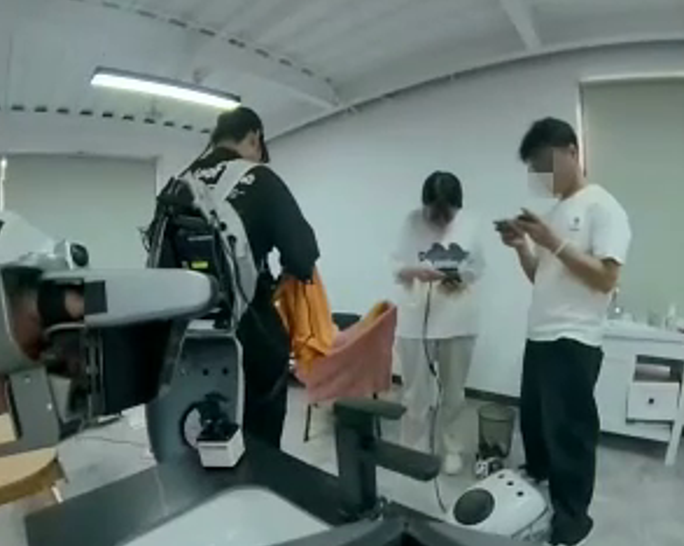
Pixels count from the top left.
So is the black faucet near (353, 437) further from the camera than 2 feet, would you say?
no
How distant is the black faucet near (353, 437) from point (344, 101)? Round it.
12 feet
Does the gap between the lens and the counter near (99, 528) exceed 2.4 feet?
no
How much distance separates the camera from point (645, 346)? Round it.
5 feet
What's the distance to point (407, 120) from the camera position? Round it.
11 feet
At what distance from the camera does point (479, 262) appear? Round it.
6 feet
